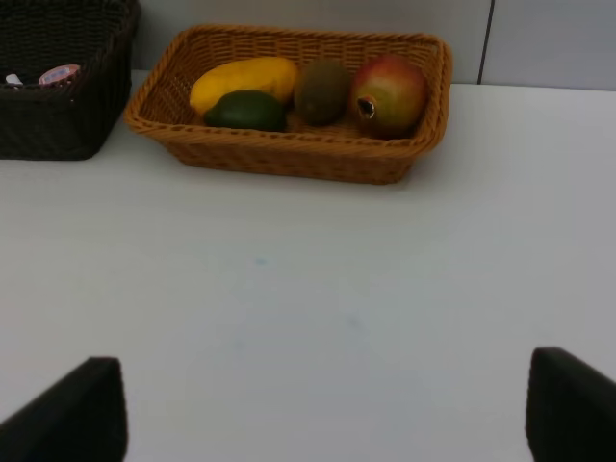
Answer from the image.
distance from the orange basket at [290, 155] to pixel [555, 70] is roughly 330 mm
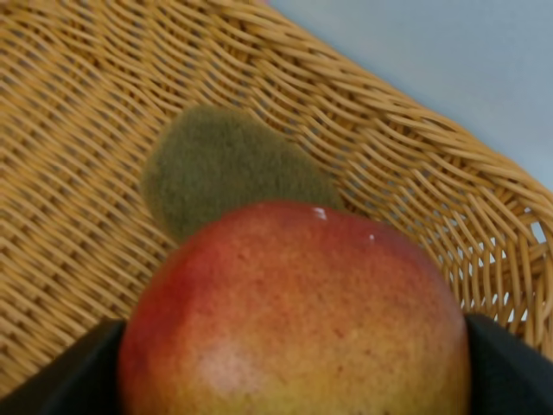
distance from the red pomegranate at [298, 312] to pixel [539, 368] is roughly 43 mm
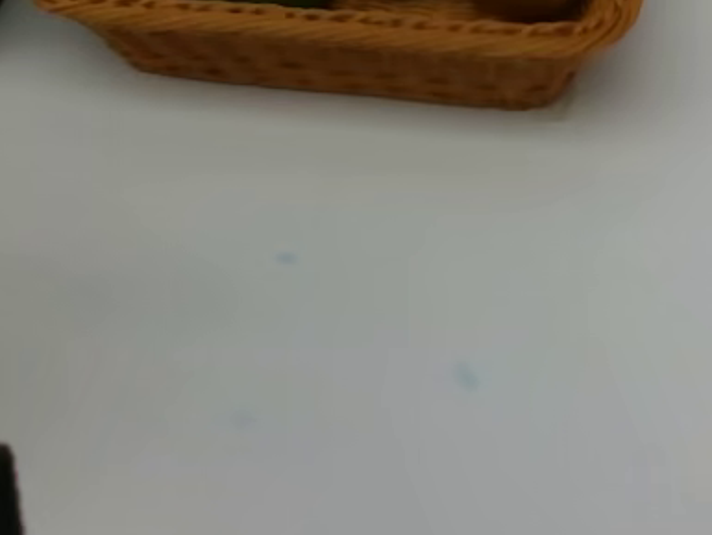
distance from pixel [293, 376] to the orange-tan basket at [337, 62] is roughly 167 mm
